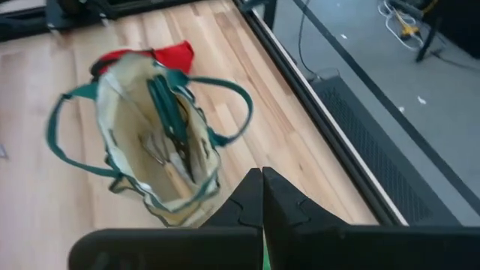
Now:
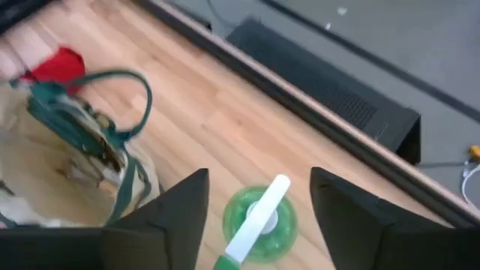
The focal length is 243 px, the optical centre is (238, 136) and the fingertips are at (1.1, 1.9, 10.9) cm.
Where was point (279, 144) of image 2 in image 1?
[328, 202]
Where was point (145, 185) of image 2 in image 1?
[216, 188]
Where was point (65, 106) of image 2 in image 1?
[182, 95]
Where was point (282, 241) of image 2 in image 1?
out of view
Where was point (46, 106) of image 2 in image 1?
[170, 89]
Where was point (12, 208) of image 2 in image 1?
[117, 157]
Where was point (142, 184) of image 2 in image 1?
[214, 186]
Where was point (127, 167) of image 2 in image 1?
[214, 168]
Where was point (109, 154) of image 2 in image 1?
[188, 143]
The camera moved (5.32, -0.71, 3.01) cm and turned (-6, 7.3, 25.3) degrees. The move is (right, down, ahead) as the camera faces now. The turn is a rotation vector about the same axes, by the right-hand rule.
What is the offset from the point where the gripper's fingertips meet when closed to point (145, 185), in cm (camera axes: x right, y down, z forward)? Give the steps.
Same point in image 1: (216, 188)
Lens distortion: small
With the camera's turn undone = (216, 188) rotated by (6, -7.3, -25.3) degrees = (205, 174)
Parallax in x = 205 - 145 = 60 px
Pixels from centre = 205 - 238 = -33 px
Depth = (focal length * move right - pixels from centre * move ahead) / parallax = (243 * 5.32 - (-33) * 3.01) / 60 = (1292.76 - (-99.33)) / 60 = 1392.09 / 60 = 23.2 cm
Right of the camera = (x - centre x) * depth / focal length = (145 - 238) * 23.2 / 243 = -8.9 cm
Down from the camera = (y - centre y) * depth / focal length = (185 - 136) * 23.2 / 243 = 4.7 cm
Offset = (right, down, depth) - fingertips = (-8.9, 4.7, 23.2) - (1.1, 1.9, 10.9) = (-10.0, 2.8, 12.3) cm
Is that point where the fingertips would close? no
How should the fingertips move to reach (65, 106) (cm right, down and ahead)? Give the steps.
Same point in image 1: (182, 95)
Lens distortion: small
With the camera's turn undone = (182, 95) rotated by (6, -7.3, -25.3) degrees = (129, 104)
Parallax in x = 129 - 65 = 64 px
Pixels from centre = 129 - 238 = -109 px
Depth = (focal length * move right - pixels from centre * move ahead) / parallax = (243 * 5.32 - (-109) * 3.01) / 64 = (1292.76 - (-328.09)) / 64 = 1620.85 / 64 = 25.3 cm
Right of the camera: about -18.2 cm
Down from the camera: about -3.1 cm
Offset = (right, down, depth) - fingertips = (-18.2, -3.1, 25.3) - (1.1, 1.9, 10.9) = (-19.3, -5.0, 14.4) cm
Is that point where the fingertips would close? no
